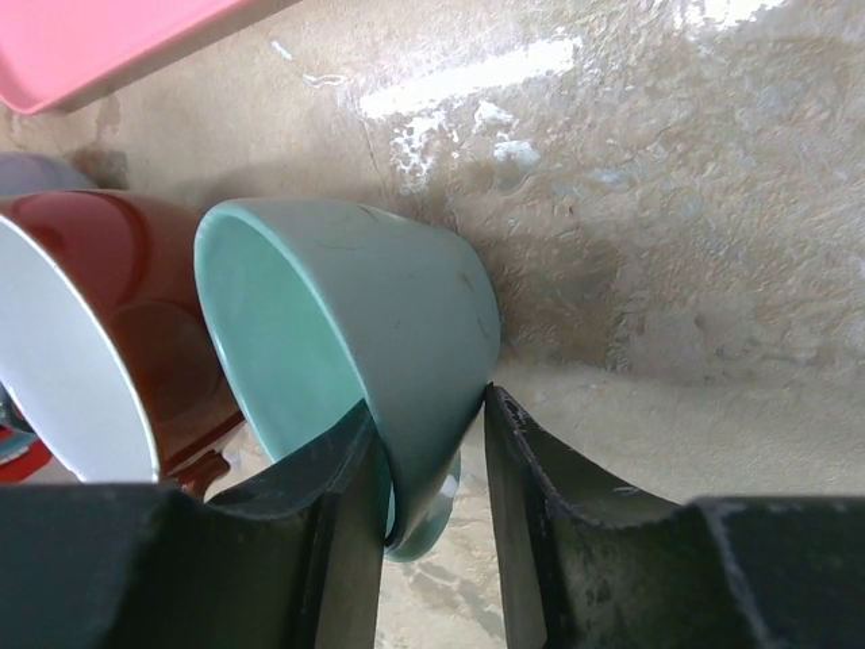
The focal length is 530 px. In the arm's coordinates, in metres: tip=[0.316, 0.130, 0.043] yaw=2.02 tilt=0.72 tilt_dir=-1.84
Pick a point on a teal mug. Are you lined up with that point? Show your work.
Teal mug: at (392, 311)
Spot straight below the gripper: (494, 351)
Offset right in the image ≈ 0.005 m, ignoring height (the point only appears left of the landing spot because of the viewpoint)
Offset up in the image ≈ 0.035 m
Image right, in the arm's axes = (cos(yaw), sin(yaw)) = (cos(2.02), sin(2.02)) = (-0.434, 0.901)
Image up, in the arm's axes = (-sin(yaw), cos(yaw)) = (-0.901, -0.434)
Move = offset right * image right + offset up * image up = 0.005 * (-0.434, 0.901) + 0.035 * (-0.901, -0.434) = (-0.034, -0.011) m
Goal = tip + move = (0.316, 0.130) + (-0.034, -0.011) = (0.282, 0.119) m
Length of the move = sqrt((-0.034)^2 + (-0.011)^2) = 0.036 m
Lined up (within 0.02 m)? 0.036 >= 0.02, so no
